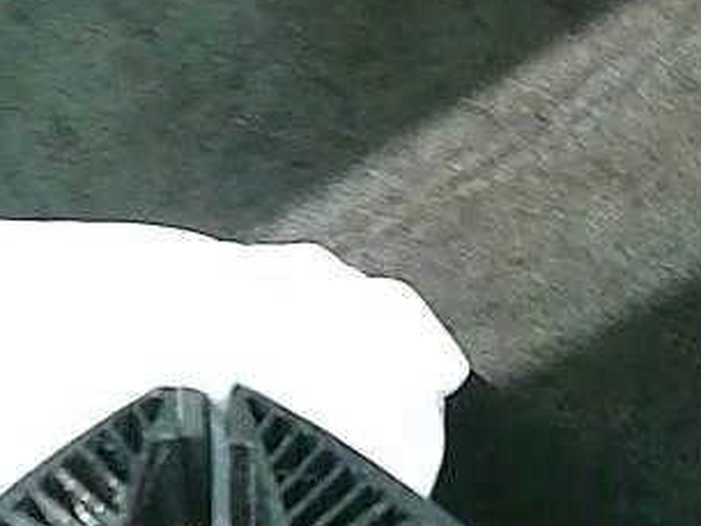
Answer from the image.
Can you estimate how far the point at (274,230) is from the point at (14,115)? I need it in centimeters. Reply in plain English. The estimated distance from the point at (274,230) to the point at (14,115) is 9.3 cm.
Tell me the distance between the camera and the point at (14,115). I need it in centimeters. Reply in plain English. Along the camera's viewing axis, the point at (14,115) is 33.2 cm out.
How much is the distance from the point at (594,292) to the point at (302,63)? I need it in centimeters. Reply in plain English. The direct distance between the point at (594,292) and the point at (302,63) works out to 11.5 cm.
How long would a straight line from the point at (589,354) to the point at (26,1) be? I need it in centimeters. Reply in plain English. The distance separating the point at (589,354) and the point at (26,1) is roughly 21.1 cm.
